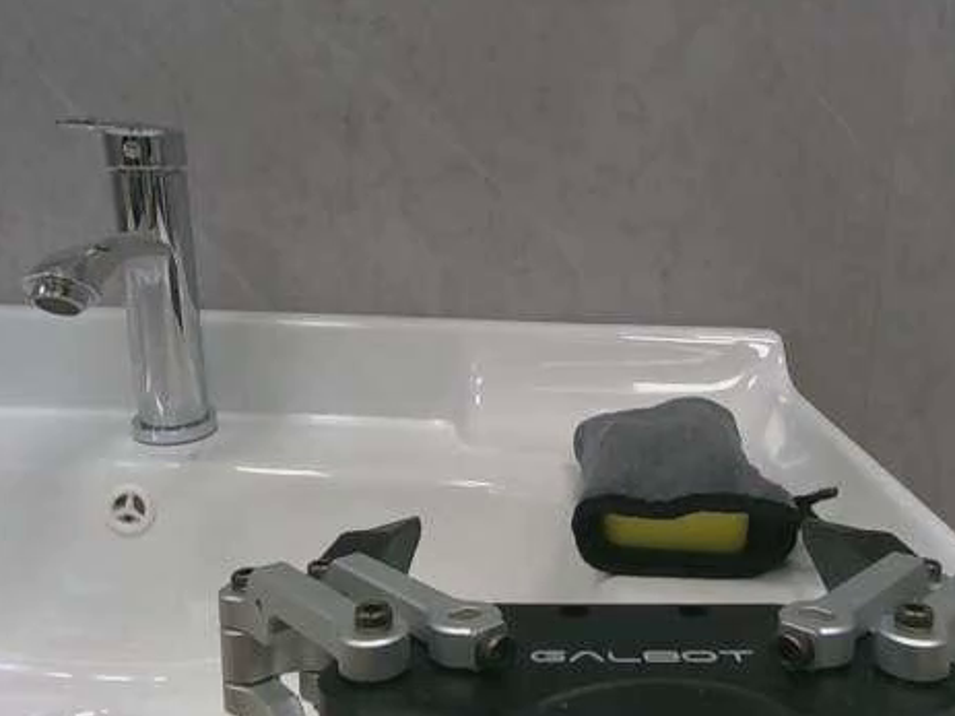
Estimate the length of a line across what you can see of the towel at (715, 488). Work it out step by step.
Physical size ≈ 11.4 cm
Endpoints: (581, 485), (837, 492)
Apparent size = √((837 - 581)² + (492 - 485)²) = 256 px
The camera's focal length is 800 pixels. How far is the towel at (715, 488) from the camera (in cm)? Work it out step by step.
Depth = focal length · physical size / apparent size = 800 · 11.4 / 256 = 35.6 cm
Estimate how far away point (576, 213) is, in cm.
56.0
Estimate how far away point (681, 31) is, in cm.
53.8
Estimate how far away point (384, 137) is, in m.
0.544
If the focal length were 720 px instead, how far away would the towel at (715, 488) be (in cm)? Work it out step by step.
Depth = focal length · physical size / apparent size = 720 · 11.4 / 256 = 32.1 cm
